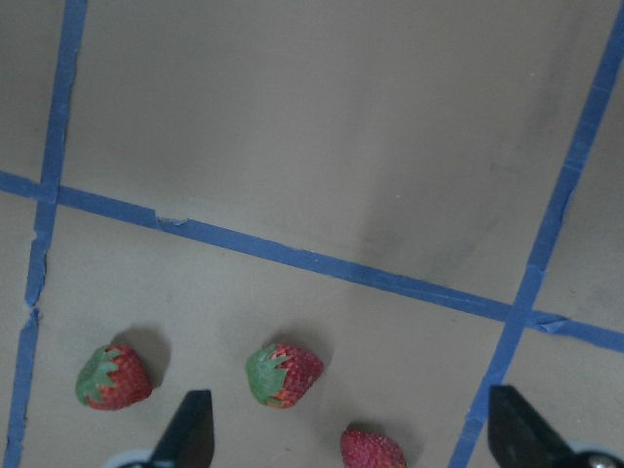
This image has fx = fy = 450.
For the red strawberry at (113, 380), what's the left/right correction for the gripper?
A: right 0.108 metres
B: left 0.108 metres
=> B
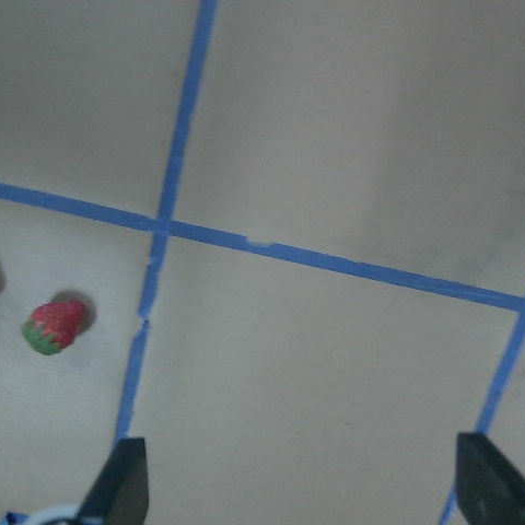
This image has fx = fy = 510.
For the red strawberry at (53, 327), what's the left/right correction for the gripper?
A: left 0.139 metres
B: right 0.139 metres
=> A
